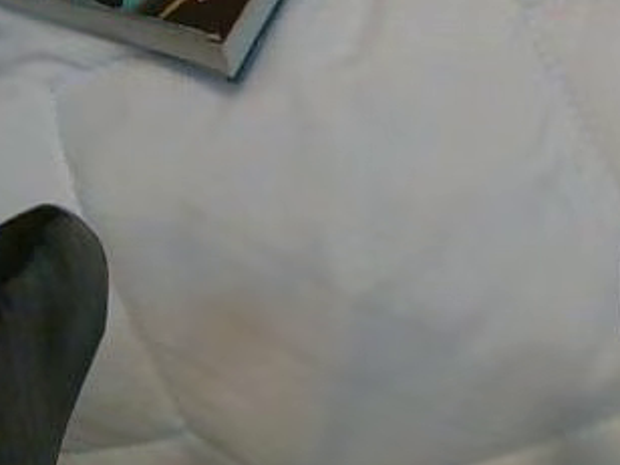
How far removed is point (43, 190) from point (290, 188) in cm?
5.3

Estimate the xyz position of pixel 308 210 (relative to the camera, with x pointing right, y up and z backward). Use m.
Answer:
(0.000, 0.004, -0.160)

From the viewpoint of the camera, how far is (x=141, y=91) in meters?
0.168

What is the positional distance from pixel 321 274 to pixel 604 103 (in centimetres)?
6.5

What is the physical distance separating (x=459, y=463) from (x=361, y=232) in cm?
4.8

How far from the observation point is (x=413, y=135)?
160 mm

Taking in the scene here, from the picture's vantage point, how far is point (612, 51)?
0.161 meters

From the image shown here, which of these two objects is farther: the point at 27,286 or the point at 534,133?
the point at 534,133

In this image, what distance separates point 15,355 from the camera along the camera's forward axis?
74 mm

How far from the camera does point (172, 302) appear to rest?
16.7cm

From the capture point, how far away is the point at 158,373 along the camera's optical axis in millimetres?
172

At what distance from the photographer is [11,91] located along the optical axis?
0.563 feet

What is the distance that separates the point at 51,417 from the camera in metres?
0.088

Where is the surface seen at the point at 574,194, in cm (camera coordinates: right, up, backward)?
(5.1, 0.7, -15.5)

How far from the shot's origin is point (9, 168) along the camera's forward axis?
17.0 centimetres

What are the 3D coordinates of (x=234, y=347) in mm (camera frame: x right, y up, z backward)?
(-15, -23, -166)

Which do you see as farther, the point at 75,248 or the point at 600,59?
the point at 600,59

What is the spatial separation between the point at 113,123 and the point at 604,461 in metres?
0.117

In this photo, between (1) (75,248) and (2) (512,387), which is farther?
(2) (512,387)

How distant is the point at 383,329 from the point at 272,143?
0.140 ft

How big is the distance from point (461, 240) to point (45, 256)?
3.58 inches
